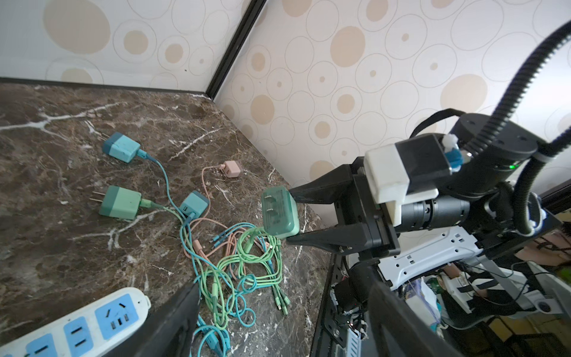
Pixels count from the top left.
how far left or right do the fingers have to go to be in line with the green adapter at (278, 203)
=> left: 0.2 cm
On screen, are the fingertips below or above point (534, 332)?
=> above
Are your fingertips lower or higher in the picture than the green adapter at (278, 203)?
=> lower
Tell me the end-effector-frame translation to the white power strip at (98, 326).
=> left: 20.1 cm; down: 14.6 cm; forward: 6.8 cm
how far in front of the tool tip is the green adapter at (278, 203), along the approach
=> roughly 10.1 cm
